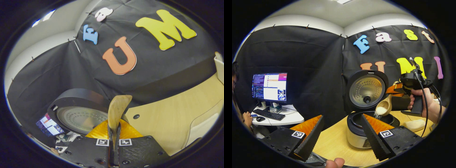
From where the camera stands, is the spoon at pixel 117,108 or the surface at 136,106 closer? Use a full sentence.
Answer: From the camera's viewpoint, the closer of the spoon at pixel 117,108 and the surface at 136,106 is the spoon at pixel 117,108.
In terms of distance to the camera, which is greater: the surface at 139,52 or the surface at 166,56? Use a full sentence.
Answer: For the surface at 139,52 versus the surface at 166,56, the deeper object is the surface at 139,52.
Could you estimate how far the surface at 64,132 is from the camera? No need to be exact. Use a full sentence.
Answer: Relative to the camera, the surface at 64,132 sits at a depth of 20 in.
